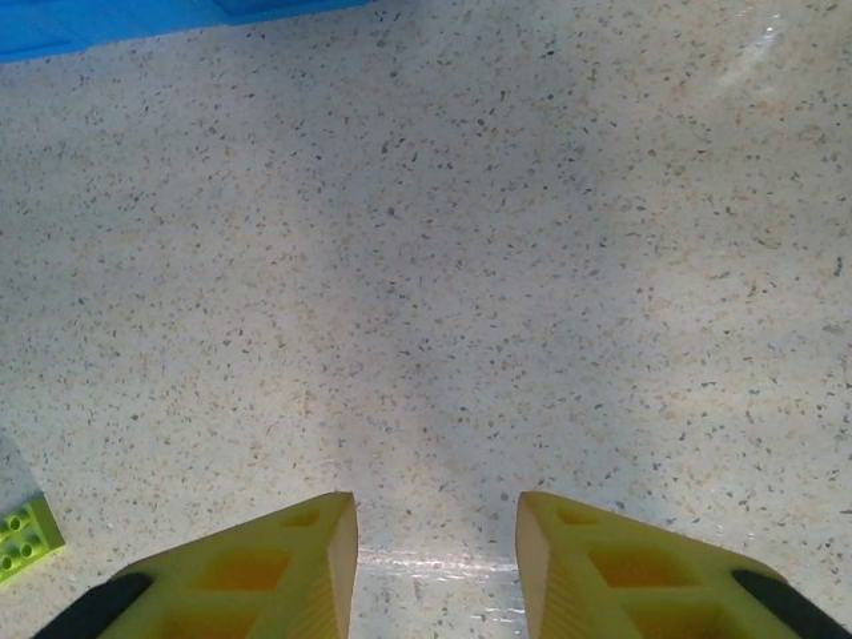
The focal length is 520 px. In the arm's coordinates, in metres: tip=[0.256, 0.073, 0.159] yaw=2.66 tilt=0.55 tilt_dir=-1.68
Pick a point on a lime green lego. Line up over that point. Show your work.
Lime green lego: at (31, 535)
Spot straight below the gripper: (506, 416)
Gap right in the picture ≈ -0.263 m
Gap up in the picture ≈ -0.072 m
Picture right, in the arm's axes = (cos(yaw), sin(yaw)) = (cos(2.66), sin(2.66)) = (-0.886, 0.463)
Picture up, in the arm's axes = (-sin(yaw), cos(yaw)) = (-0.463, -0.886)
Move = gap right * picture right + gap up * picture up = -0.263 * (-0.886, 0.463) + (-0.072) * (-0.463, -0.886) = (0.266, -0.058) m
Target = tip + move = (0.256, 0.073) + (0.266, -0.058) = (0.522, 0.015) m
Length of the move = sqrt(0.266^2 + (-0.058)^2) = 0.272 m
Already lined up (within 0.02 m)? 0.272 >= 0.02, so no
